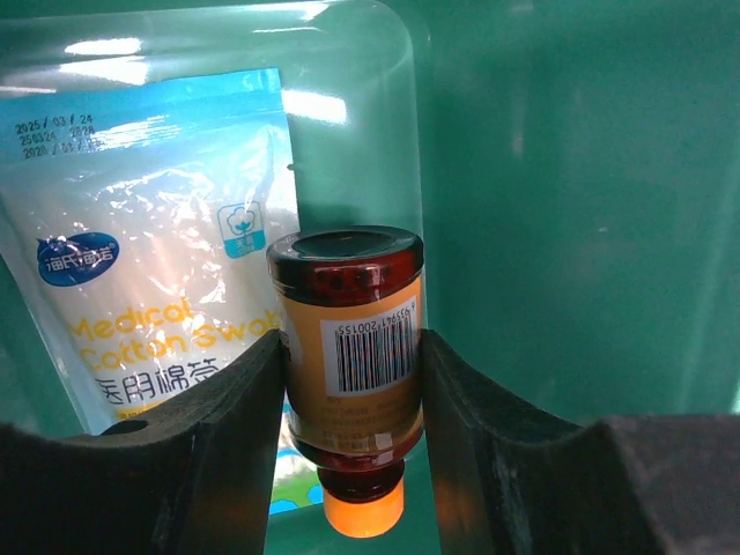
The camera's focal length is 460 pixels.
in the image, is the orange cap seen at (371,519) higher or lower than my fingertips lower
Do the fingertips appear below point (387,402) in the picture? no
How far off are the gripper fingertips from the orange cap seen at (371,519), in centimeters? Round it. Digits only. 6
